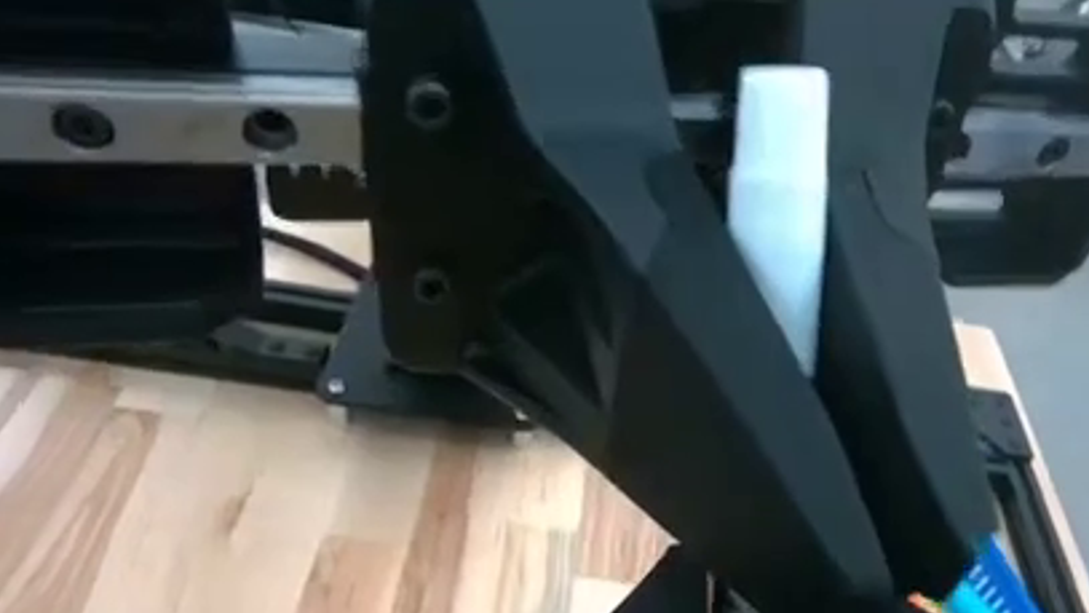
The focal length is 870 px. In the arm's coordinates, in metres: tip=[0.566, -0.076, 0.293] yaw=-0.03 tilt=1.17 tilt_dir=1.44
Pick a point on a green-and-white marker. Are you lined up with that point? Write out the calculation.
Green-and-white marker: at (779, 180)
Going straight down, the gripper lands at: (748, 572)
Error right in the image: about -0.010 m, after correcting for the viewing angle (in raw pixels, the point is right of the landing spot)
Error up in the image: about 0.017 m
Image right, in the arm's axes = (cos(yaw), sin(yaw)) = (cos(-0.03), sin(-0.03)) = (1.000, -0.030)
Image up, in the arm's axes = (-sin(yaw), cos(yaw)) = (0.030, 1.000)
Move = error right * image right + error up * image up = -0.010 * (1.000, -0.030) + 0.017 * (0.030, 1.000) = (-0.009, 0.017) m
Goal = tip + move = (0.566, -0.076) + (-0.009, 0.017) = (0.557, -0.059) m
Distance to move = sqrt((-0.009)^2 + 0.017^2) = 0.019 m
Lined up (within 0.02 m)? 0.019 < 0.02, so yes
